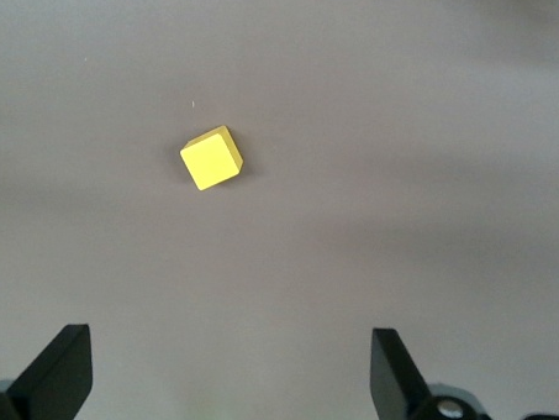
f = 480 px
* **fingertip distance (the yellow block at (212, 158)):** 14.1 inches
